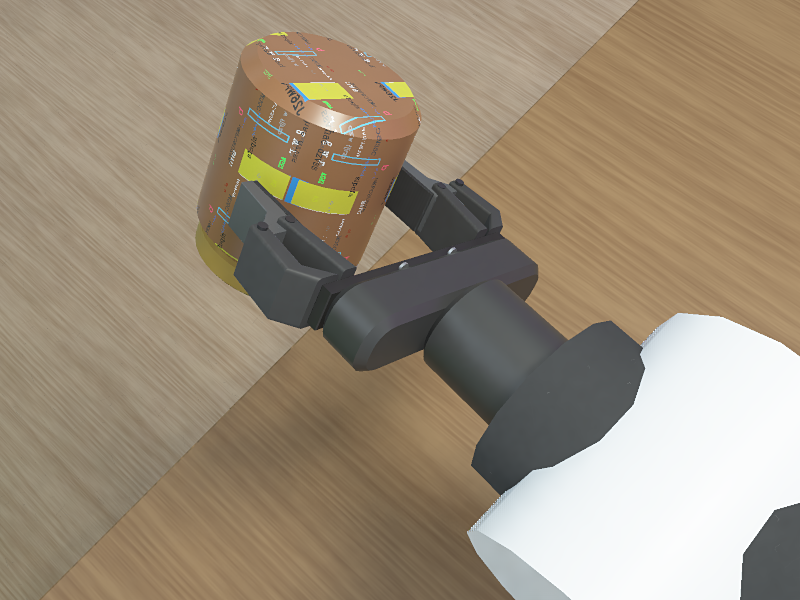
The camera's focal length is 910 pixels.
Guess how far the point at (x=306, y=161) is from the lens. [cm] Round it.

39cm

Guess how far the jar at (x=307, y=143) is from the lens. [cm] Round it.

39cm

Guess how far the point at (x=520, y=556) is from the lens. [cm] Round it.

31cm

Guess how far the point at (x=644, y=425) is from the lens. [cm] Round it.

32cm

